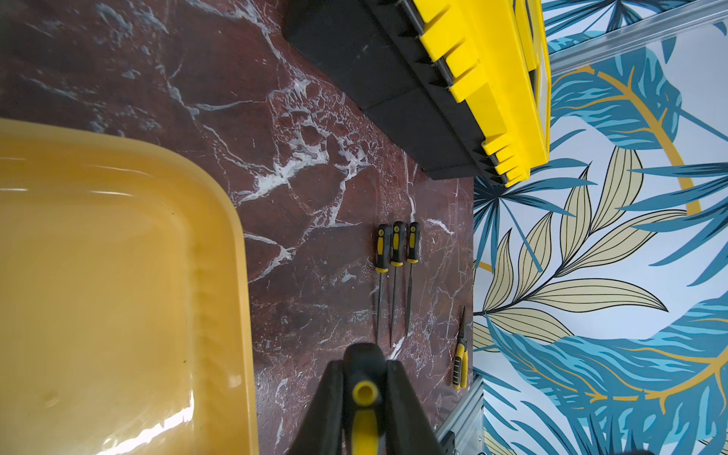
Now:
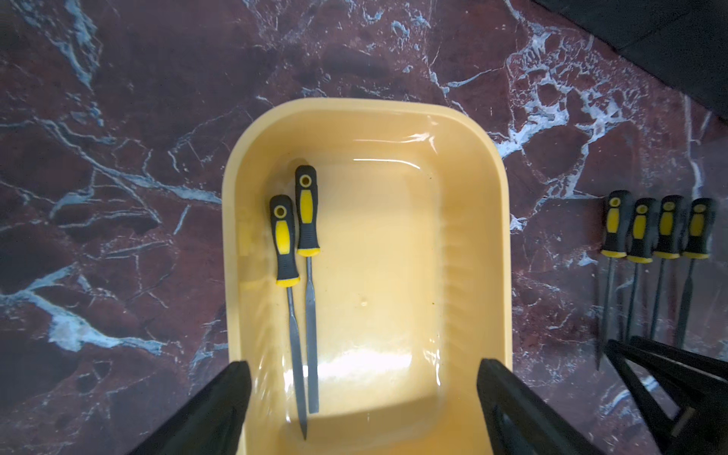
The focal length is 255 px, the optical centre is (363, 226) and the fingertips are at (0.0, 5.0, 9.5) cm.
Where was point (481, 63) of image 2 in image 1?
[240, 91]
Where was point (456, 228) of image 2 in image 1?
[204, 272]
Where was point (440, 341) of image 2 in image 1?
[195, 402]
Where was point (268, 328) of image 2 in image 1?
out of view
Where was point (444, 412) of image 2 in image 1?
out of view
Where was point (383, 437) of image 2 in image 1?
out of view
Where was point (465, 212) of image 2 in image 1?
[212, 256]
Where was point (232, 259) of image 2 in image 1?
out of view
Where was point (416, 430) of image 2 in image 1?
out of view
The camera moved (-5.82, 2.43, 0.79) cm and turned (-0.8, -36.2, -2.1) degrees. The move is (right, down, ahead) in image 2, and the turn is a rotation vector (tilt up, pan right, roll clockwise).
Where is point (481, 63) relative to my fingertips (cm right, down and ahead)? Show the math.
Same point in image 1: (240, 91)
Lens distortion: small
Corrected for the turn = (240, 91) rotated by (0.8, 36.2, 2.1) degrees = (414, 96)
Disparity in x = 414 - 481 = -67 px
Pixels from centre = 414 - 363 = 51 px
Depth = (focal length · move right - pixels from centre · move ahead) / disparity = (255 · (-5.82) - 51 · 0.79) / (-67) = (-1484.1 - 40.29) / (-67) = -1524.39 / (-67) = 22.8 cm
Right of the camera ≈ 10.5 cm
Down from the camera ≈ -13.7 cm
Offset = (right, down, depth) - fingertips = (10.5, -13.7, 22.8) - (0.0, 5.0, 9.5) = (10.5, -18.7, 13.3) cm
Would the fingertips close on that exact spot? no
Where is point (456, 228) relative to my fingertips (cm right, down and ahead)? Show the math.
Same point in image 1: (204, 272)
Lens distortion: small
Corrected for the turn = (204, 272) rotated by (0.8, 36.2, 2.1) degrees = (381, 259)
Disparity in x = 381 - 456 = -75 px
Pixels from centre = 381 - 363 = 18 px
Depth = (focal length · move right - pixels from centre · move ahead) / disparity = (255 · (-5.82) - 18 · 0.79) / (-75) = (-1484.1 - 14.22) / (-75) = -1498.32 / (-75) = 20.0 cm
Right of the camera = (x - centre x) · depth / focal length = (456 - 363) · 20.0 / 255 = 7.3 cm
Down from the camera = (y - centre y) · depth / focal length = (228 - 226) · 20.0 / 255 = 0.2 cm
Offset = (right, down, depth) - fingertips = (7.3, 0.2, 20.0) - (0.0, 5.0, 9.5) = (7.3, -4.8, 10.5) cm
Would the fingertips close on that exact spot? no
